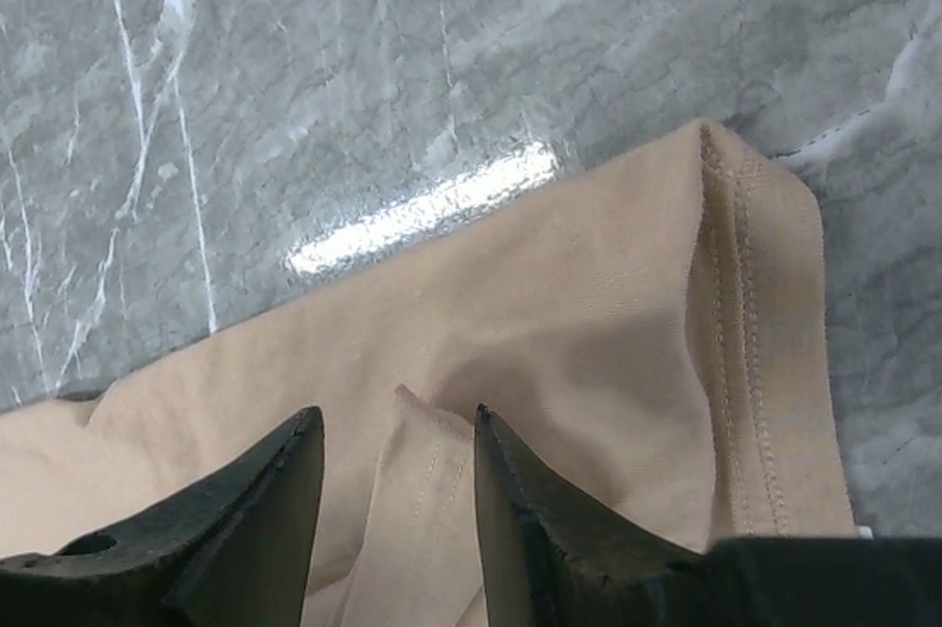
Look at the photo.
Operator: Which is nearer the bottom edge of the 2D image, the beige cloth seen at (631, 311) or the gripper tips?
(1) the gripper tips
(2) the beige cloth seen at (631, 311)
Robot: (1) the gripper tips
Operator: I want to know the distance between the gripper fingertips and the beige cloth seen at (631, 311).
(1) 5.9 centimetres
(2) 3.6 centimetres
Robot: (1) 5.9 centimetres
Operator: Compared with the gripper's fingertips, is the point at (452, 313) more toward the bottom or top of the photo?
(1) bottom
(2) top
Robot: (2) top
